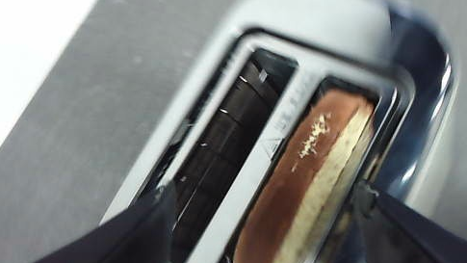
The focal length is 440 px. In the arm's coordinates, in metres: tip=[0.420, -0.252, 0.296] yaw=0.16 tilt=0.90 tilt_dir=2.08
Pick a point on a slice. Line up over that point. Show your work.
Slice: pixel (272, 241)
Spot straight below the gripper: (347, 245)
Gap right in the image ≈ -0.020 m
Gap up in the image ≈ -0.004 m
Image right, in the arm's axes = (cos(yaw), sin(yaw)) = (cos(0.16), sin(0.16)) = (0.987, 0.159)
Image up, in the arm's axes = (-sin(yaw), cos(yaw)) = (-0.159, 0.987)
Move = gap right × image right + gap up × image up = -0.020 × (0.987, 0.159) + (-0.004) × (-0.159, 0.987) = (-0.019, -0.007) m
Goal = tip + move = (0.420, -0.252) + (-0.019, -0.007) = (0.401, -0.259) m
Length of the move = √((-0.019)² + (-0.007)²) = 0.02025 m
Lined up before moving (within 0.02 m)? 0.02025 ≥ 0.02, so no
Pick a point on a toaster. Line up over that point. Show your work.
Toaster: pixel (298, 39)
Spot straight below the gripper: (347, 245)
Gap right in the image ≈ -0.018 m
Gap up in the image ≈ 0.123 m
Image right, in the arm's axes = (cos(yaw), sin(yaw)) = (cos(0.16), sin(0.16)) = (0.987, 0.159)
Image up, in the arm's axes = (-sin(yaw), cos(yaw)) = (-0.159, 0.987)
Move = gap right × image right + gap up × image up = -0.018 × (0.987, 0.159) + 0.123 × (-0.159, 0.987) = (-0.037, 0.119) m
Goal = tip + move = (0.420, -0.252) + (-0.037, 0.119) = (0.383, -0.133) m
Length of the move = √((-0.037)² + 0.119²) = 0.125 m
Lined up before moving (within 0.02 m)? 0.125 ≥ 0.02, so no
